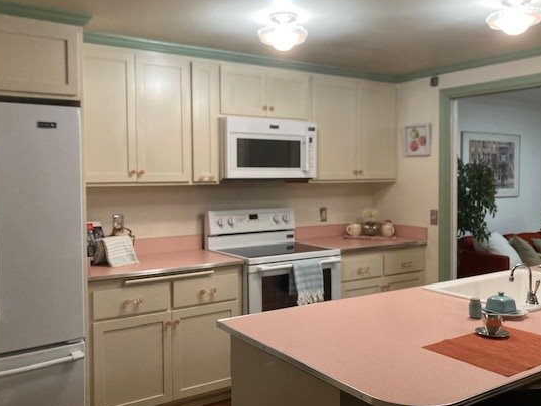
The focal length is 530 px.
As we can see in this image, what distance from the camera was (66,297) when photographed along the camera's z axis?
2.53 meters

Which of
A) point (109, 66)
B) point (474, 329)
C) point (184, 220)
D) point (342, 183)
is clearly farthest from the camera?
point (342, 183)

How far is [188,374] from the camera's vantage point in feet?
10.1

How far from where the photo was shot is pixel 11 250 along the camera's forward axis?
2377mm

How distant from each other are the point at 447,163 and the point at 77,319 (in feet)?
9.31

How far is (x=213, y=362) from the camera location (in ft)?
10.3

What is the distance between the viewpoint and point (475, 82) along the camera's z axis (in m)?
3.80

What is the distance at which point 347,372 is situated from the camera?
55.1 inches

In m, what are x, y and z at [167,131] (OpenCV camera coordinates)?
(-0.63, -0.44, 3.29)

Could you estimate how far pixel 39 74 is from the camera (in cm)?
249

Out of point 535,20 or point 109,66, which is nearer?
point 535,20

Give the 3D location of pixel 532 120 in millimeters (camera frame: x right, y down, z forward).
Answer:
(3156, -990, 6364)

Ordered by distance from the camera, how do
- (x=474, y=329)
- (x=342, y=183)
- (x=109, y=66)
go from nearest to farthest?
(x=474, y=329) < (x=109, y=66) < (x=342, y=183)

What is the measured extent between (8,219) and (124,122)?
99cm

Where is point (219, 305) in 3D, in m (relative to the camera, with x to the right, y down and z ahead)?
(-0.30, 0.60, 3.14)

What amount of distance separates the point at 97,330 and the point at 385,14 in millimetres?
2188

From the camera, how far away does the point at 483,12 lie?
2.62 m

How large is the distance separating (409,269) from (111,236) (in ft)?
7.28

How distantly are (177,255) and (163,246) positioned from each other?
181 mm

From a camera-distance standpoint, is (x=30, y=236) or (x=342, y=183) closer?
(x=30, y=236)

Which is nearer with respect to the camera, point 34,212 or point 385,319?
point 385,319

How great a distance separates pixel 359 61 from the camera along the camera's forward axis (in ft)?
12.4

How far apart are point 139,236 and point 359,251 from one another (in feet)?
4.96
